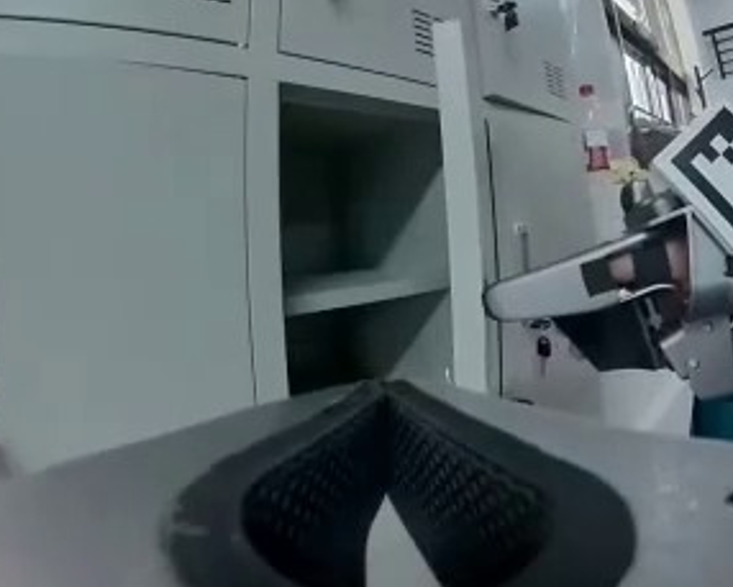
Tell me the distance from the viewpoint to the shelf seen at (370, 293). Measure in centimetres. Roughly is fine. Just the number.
41
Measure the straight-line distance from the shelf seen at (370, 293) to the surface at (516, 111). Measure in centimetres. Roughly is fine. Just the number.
36
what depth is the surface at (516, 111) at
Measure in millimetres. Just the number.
506
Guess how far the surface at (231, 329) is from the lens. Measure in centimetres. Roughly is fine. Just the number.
33
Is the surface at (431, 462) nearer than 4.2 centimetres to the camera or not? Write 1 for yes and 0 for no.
0
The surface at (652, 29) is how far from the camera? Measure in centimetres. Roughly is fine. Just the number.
319
